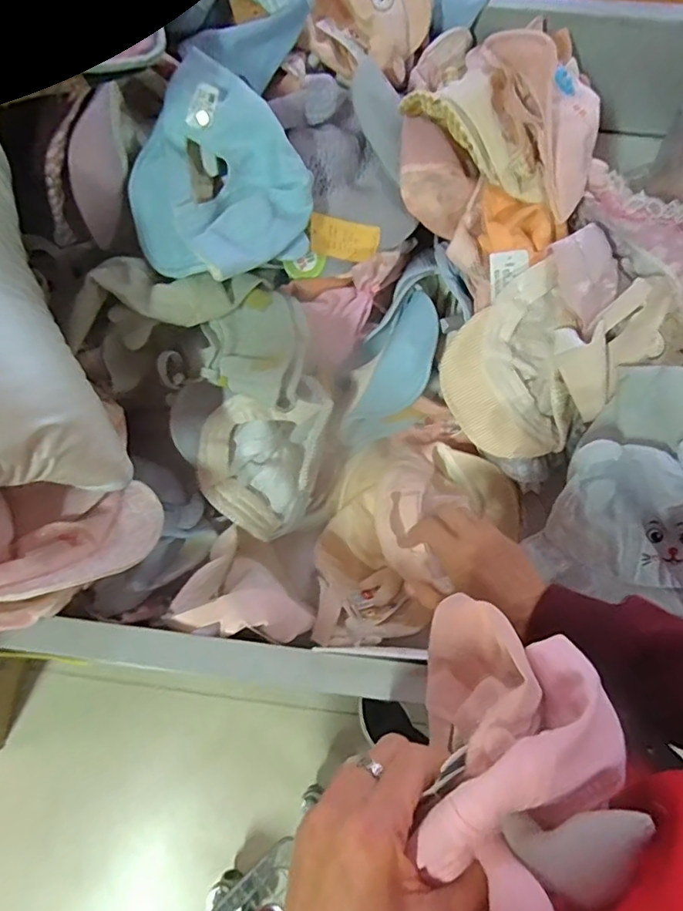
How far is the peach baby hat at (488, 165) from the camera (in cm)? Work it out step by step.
Opposite edges: (486, 38), (484, 308)
Actual size ≈ 25.3 cm
Apparent size = √((486 − 484)² + (308 − 38)²) = 270 px
Focal length ≈ 540 px
Depth = focal length × actual size ÷ apparent size = 540 × 25.3 ÷ 270 = 50.6 cm
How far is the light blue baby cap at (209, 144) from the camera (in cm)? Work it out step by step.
Opposite edges: (193, 47), (193, 276)
Actual size ≈ 19.4 cm
Apparent size = 276 − 47 = 229 px
Depth = focal length × actual size ÷ apparent size = 540 × 19.4 ÷ 229 = 45.7 cm
